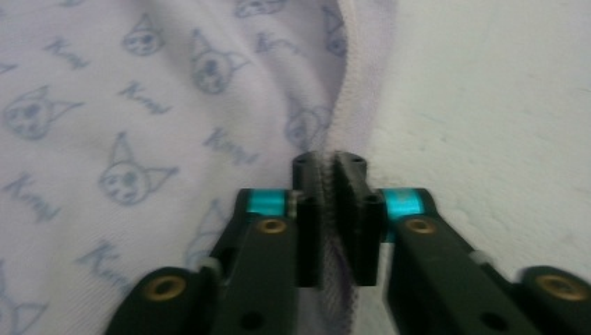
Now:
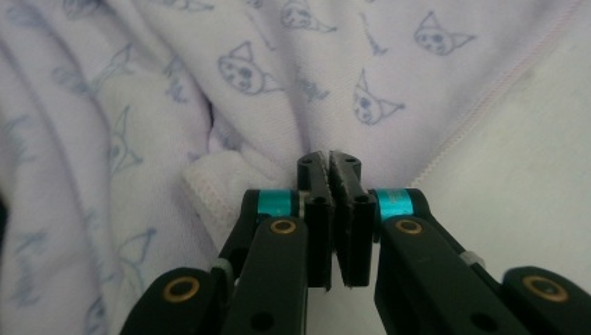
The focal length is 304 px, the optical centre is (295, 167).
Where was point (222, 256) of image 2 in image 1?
on the gripper
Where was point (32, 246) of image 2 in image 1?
out of view
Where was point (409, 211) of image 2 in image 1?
on the gripper
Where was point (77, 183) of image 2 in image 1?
out of view
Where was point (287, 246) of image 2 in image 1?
on the gripper
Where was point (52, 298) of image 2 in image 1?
out of view
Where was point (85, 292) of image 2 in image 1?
out of view
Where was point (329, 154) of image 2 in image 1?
moved
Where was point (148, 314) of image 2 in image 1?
on the gripper
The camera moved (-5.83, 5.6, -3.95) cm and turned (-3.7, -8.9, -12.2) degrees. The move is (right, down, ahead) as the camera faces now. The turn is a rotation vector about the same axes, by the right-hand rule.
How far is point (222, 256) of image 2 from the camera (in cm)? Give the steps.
Match in image 1: it moves with the camera, so can't triangulate
Depth by eye ≈ 6.7 cm
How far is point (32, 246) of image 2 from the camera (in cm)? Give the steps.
Match in image 1: out of view, so can't triangulate
Depth by eye ≈ 10.2 cm
